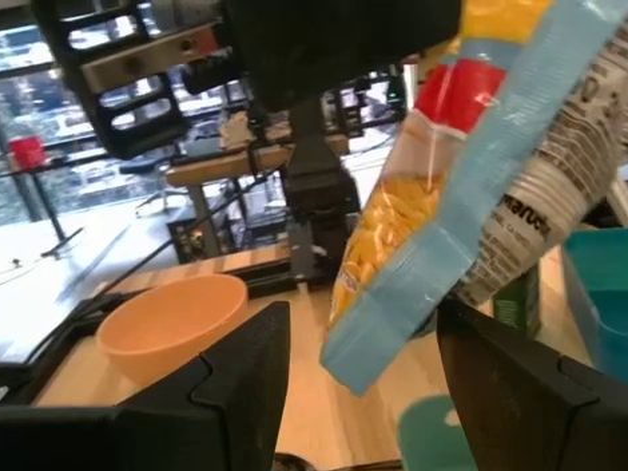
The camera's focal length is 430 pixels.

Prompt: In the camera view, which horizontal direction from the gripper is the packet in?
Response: right

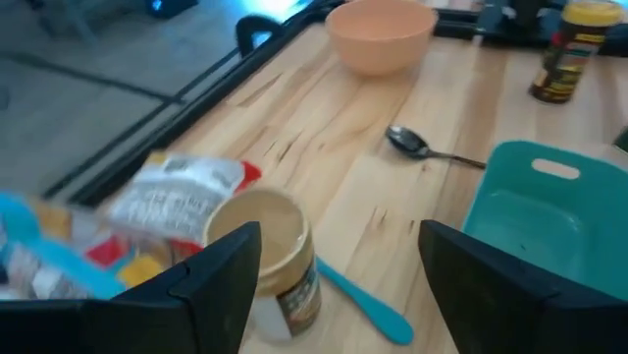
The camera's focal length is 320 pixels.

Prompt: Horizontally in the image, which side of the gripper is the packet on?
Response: left

